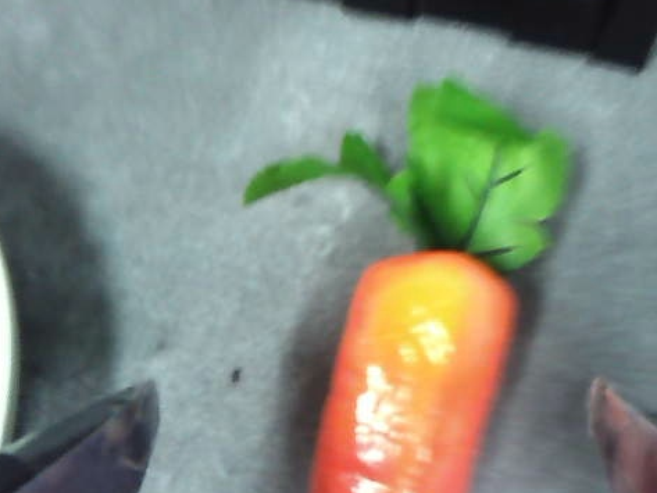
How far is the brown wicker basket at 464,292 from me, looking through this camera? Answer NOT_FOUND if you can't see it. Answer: NOT_FOUND
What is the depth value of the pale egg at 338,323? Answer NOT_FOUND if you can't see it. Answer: NOT_FOUND
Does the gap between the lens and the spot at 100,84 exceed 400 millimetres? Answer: no
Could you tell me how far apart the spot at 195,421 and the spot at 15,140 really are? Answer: approximately 113 millimetres
